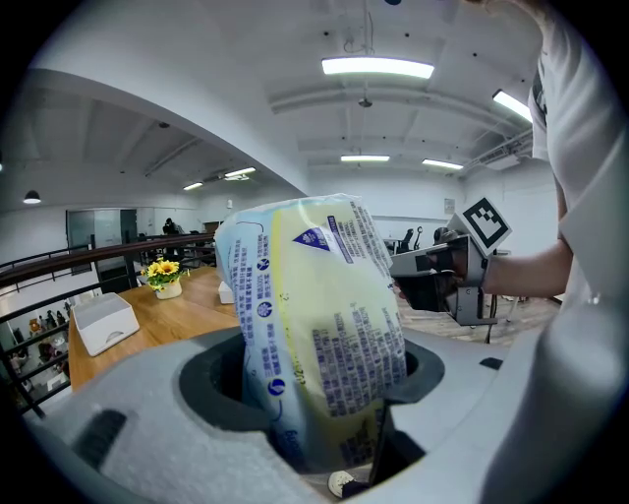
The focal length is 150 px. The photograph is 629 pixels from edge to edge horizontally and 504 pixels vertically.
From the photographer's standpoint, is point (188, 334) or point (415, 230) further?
point (415, 230)

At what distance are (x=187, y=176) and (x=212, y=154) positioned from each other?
2305 mm

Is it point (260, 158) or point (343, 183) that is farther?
point (343, 183)

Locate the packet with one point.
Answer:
[316, 324]

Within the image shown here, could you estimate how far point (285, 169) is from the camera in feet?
10.039

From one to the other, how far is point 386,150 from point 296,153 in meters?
2.502

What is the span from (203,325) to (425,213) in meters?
5.993

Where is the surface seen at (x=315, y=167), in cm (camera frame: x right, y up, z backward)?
(6.2, 285.4, -465.1)

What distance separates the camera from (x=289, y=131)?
3070 millimetres

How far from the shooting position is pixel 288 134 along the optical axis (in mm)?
3028

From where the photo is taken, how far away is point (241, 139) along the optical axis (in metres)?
1.625

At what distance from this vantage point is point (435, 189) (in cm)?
413.7

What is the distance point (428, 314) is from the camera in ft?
5.264

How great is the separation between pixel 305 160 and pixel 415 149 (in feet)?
10.754

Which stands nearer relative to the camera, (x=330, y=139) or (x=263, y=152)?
(x=263, y=152)

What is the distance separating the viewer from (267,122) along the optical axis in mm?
2164

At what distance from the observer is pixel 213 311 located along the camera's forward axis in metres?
0.483

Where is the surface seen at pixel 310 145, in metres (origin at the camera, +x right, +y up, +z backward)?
(-0.114, 2.996, -3.648)
